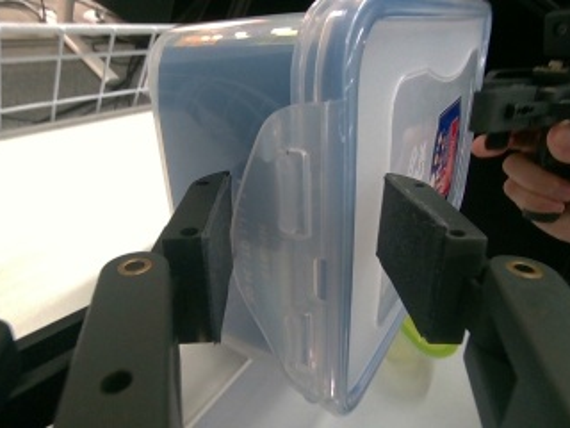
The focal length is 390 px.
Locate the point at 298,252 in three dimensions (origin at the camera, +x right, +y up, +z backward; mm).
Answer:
(5, -14, -142)

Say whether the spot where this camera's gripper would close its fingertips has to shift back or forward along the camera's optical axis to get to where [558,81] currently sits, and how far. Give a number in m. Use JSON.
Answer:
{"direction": "forward", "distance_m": 0.141}

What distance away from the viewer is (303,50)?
0.368 feet

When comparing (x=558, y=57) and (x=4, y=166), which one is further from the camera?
(x=4, y=166)

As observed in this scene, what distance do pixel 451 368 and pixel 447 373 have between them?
1.4 cm

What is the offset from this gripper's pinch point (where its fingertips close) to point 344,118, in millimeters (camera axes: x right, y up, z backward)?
(8, 29, 1)

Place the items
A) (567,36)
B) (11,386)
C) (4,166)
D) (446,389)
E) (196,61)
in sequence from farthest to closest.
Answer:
(446,389), (4,166), (567,36), (196,61), (11,386)

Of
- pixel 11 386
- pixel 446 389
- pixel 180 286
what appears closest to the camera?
pixel 11 386

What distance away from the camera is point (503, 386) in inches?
2.67

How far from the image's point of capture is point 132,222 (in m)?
0.412

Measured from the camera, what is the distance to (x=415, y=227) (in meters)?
0.095

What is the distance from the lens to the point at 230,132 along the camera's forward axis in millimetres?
150

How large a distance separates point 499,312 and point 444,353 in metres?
0.421

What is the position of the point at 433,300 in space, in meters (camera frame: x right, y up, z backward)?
(0.033, -0.019, -0.085)

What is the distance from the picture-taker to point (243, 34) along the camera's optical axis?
136mm

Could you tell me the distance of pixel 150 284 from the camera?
2.85 inches

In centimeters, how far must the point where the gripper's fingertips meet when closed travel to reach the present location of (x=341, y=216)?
2.0

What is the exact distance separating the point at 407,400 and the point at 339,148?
413mm

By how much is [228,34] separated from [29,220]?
330mm

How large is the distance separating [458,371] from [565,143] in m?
0.374

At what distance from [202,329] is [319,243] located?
0.193ft

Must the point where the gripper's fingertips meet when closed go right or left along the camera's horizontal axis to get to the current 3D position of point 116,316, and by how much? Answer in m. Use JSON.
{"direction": "left", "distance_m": 0.037}

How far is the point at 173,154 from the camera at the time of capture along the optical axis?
0.574ft

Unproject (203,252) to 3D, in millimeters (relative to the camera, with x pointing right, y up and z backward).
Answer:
(-18, -8, -84)

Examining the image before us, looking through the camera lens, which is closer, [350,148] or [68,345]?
[68,345]

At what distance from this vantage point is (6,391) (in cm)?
6.0
